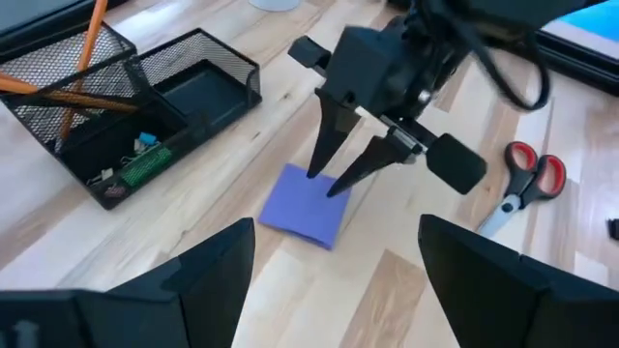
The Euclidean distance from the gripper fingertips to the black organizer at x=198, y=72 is 36 centimeters.
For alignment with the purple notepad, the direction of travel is left.
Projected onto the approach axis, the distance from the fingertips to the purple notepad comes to 19 centimeters.
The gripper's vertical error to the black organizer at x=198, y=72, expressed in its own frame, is 5 centimeters up.
